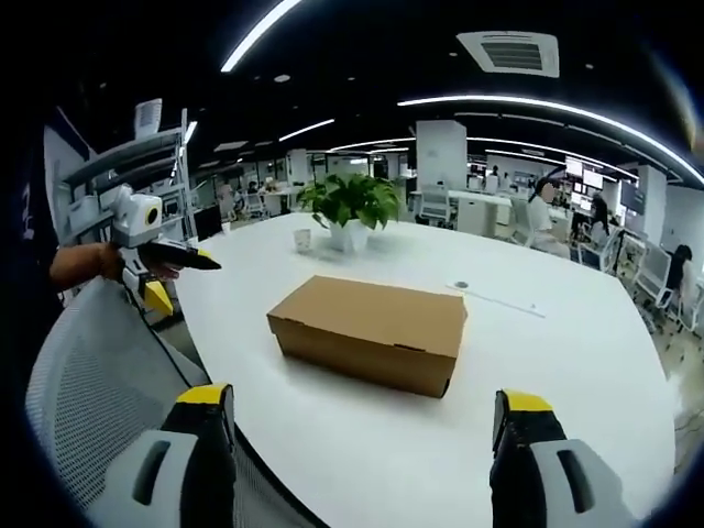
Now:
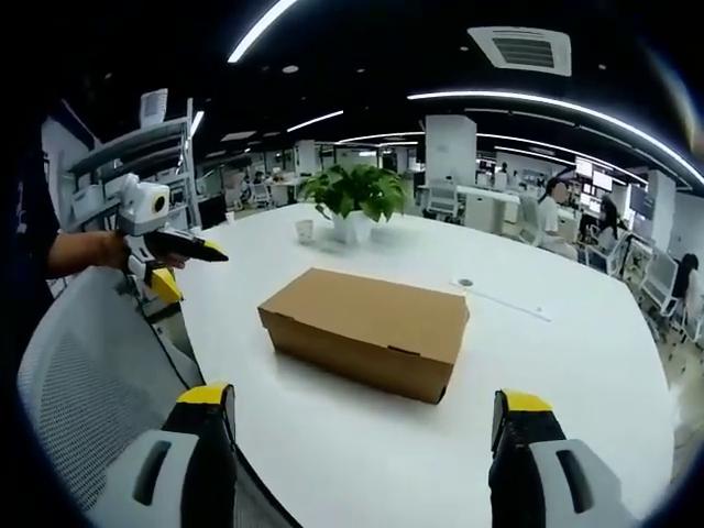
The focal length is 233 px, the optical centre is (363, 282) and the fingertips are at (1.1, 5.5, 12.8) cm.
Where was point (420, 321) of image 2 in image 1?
[422, 321]
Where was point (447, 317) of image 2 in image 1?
[446, 317]
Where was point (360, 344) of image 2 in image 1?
[367, 344]
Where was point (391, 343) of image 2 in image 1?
[397, 342]
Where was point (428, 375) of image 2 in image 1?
[432, 371]
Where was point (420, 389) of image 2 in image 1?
[425, 384]
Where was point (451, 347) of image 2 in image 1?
[452, 343]
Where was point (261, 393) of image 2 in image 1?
[272, 396]
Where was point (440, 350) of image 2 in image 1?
[442, 346]
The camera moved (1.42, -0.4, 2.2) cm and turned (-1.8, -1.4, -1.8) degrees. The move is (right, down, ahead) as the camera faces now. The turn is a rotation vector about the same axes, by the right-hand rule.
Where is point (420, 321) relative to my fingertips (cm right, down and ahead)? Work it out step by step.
Same point in image 1: (422, 321)
Lens distortion: small
Without the rotation = (422, 321) rotated by (1.8, 1.4, 1.8) degrees = (427, 316)
Shift in x = 427 − 420 = 7 px, too small to triangulate
Estimated depth ≈ 30.1 cm
Right of the camera ≈ 7.6 cm
Down from the camera ≈ 5.3 cm
From the fingertips = (right, down, depth) − fingertips = (7.6, 5.3, 30.1) − (1.1, 5.5, 12.8) = (6.5, -0.2, 17.3) cm
Between the fingers? no
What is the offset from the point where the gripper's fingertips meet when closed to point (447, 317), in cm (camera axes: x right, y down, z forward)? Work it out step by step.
Same point in image 1: (446, 317)
Lens distortion: small
Without the rotation = (446, 317) rotated by (1.8, 1.4, 1.8) degrees = (451, 313)
Shift in x = 451 − 447 = 4 px, too small to triangulate
Estimated depth ≈ 30.7 cm
Right of the camera ≈ 11.6 cm
Down from the camera ≈ 4.9 cm
From the fingertips = (right, down, depth) − fingertips = (11.6, 4.9, 30.7) − (1.1, 5.5, 12.8) = (10.5, -0.6, 17.9) cm
Between the fingers? no
